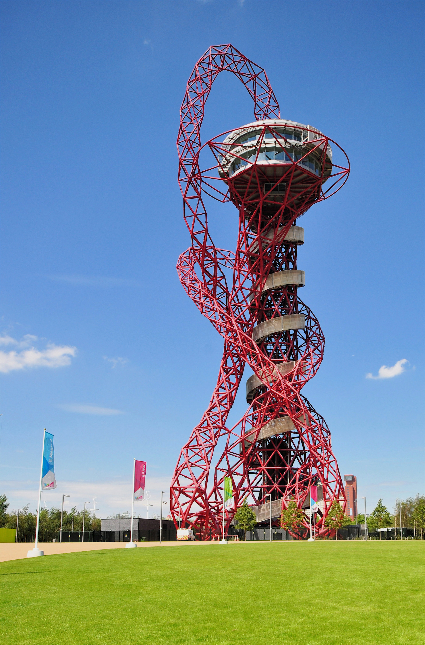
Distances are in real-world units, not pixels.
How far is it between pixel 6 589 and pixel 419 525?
221ft

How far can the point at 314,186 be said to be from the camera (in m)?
50.2

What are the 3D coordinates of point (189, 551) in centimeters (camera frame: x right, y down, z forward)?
(-110, 1087, 2745)

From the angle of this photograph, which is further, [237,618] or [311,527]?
[311,527]

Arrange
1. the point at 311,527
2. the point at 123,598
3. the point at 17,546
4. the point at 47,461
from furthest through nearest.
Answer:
the point at 311,527 → the point at 17,546 → the point at 47,461 → the point at 123,598

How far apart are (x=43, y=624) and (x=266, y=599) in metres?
4.67

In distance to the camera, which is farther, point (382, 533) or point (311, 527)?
point (382, 533)

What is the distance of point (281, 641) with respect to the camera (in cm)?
897

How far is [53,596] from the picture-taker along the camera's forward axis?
519 inches

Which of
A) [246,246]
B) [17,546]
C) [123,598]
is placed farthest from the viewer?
[246,246]

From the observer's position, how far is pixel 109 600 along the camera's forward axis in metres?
12.4

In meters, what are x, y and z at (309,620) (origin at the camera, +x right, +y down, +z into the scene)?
(1.75, 5.35, 10.38)

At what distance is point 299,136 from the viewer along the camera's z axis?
4906 centimetres

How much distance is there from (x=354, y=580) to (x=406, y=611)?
12.9ft

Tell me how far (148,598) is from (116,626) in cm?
266

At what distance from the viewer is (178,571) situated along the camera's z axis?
17609 millimetres

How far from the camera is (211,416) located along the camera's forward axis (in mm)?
51812

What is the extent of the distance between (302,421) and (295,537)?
932 cm

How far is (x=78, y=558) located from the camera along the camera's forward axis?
909 inches

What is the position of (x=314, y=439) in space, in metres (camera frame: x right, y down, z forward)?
(8.35, 9.58, 47.47)

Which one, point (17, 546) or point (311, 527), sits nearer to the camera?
point (17, 546)

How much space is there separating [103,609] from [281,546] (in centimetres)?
2199

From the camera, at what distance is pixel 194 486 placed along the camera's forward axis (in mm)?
49531
